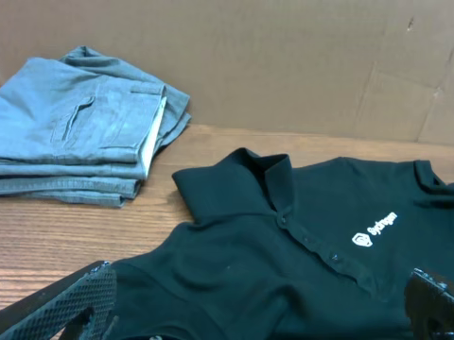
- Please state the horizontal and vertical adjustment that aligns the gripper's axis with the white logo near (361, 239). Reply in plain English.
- Go 11.7 centimeters to the right and 16.1 centimeters down.
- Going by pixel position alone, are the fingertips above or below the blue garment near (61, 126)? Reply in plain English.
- The fingertips appear below the blue garment near (61, 126) in the camera image.
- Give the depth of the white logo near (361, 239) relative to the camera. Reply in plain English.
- It's roughly 36.4 centimeters from the lens.
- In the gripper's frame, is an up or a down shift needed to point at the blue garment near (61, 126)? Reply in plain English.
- Move the gripper down.
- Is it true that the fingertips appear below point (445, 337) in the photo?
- No.
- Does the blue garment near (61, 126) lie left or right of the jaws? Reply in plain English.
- Pretty sure it's left.
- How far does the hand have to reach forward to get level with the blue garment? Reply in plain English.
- Approx. 31.7 centimeters.
